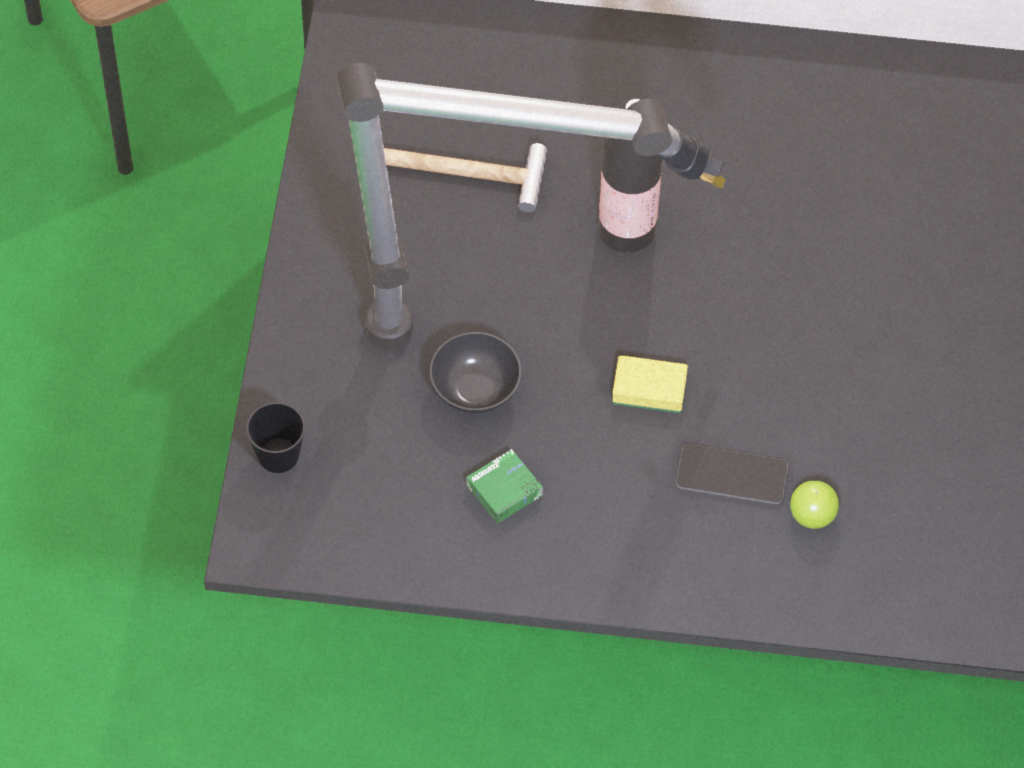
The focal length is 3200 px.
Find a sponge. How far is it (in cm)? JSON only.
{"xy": [649, 384], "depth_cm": 467.9}
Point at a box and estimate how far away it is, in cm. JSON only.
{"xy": [504, 486], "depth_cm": 459.4}
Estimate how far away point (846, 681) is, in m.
5.203
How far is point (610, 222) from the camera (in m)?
4.786
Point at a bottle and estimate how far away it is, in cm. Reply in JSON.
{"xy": [628, 195], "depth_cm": 470.7}
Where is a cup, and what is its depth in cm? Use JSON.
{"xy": [276, 435], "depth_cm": 465.2}
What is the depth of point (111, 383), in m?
5.477
